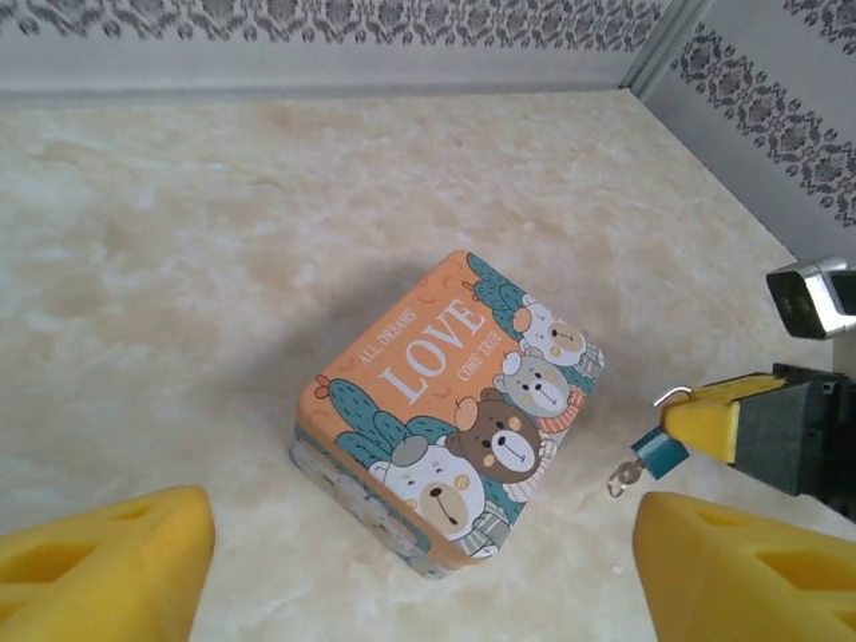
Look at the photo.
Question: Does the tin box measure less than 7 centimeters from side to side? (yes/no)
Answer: No

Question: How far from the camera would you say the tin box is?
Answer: 28.6 centimeters

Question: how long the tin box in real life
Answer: 18.4 centimeters

